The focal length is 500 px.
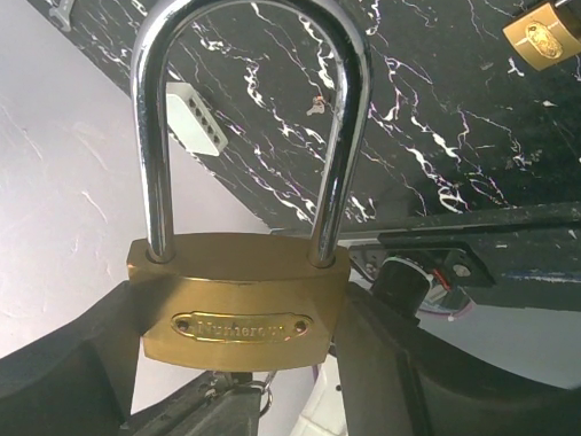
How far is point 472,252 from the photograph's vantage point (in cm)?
55.0

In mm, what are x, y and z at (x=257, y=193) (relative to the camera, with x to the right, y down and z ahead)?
(-50, -36, 731)

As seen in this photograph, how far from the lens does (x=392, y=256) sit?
62.8cm

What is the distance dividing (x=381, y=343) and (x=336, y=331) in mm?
40

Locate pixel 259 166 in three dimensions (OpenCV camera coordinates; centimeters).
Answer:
(-4.2, -6.7, 65.7)

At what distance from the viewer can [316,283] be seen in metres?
0.13

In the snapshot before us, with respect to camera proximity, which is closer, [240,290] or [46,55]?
[240,290]

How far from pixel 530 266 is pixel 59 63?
0.67 meters

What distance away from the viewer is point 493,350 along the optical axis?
0.71m

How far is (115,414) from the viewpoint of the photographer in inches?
4.01

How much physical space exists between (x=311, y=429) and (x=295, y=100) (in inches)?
13.73

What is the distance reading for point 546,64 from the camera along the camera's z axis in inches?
12.54

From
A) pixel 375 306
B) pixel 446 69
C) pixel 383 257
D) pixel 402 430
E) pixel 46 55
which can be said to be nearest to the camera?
pixel 402 430

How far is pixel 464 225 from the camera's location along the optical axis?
1.697 feet

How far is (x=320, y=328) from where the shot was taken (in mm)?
139

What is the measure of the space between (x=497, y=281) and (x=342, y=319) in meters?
0.48

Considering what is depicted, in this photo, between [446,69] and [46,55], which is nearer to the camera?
[446,69]

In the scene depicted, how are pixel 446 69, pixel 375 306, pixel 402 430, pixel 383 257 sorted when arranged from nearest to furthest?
pixel 402 430 < pixel 375 306 < pixel 446 69 < pixel 383 257

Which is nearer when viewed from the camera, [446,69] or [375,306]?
[375,306]

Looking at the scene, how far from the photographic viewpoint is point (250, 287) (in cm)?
12.5

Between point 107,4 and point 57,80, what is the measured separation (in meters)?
0.23

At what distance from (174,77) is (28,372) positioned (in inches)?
22.07

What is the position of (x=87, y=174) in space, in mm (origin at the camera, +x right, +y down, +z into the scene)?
(-307, -65, 729)
